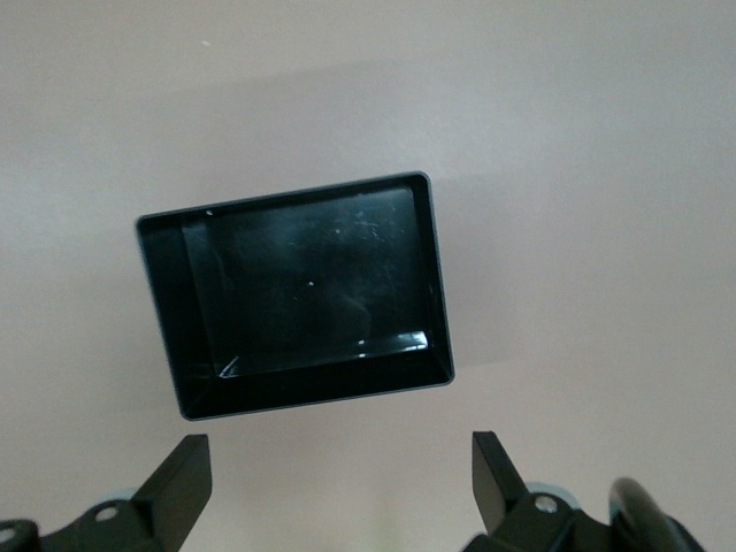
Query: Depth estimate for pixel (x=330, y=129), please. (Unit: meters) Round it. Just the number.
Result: 0.55
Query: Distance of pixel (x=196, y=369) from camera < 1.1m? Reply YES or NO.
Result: YES
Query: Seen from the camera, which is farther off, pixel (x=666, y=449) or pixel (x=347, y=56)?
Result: pixel (x=666, y=449)
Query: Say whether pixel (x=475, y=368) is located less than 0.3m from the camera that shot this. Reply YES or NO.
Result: NO
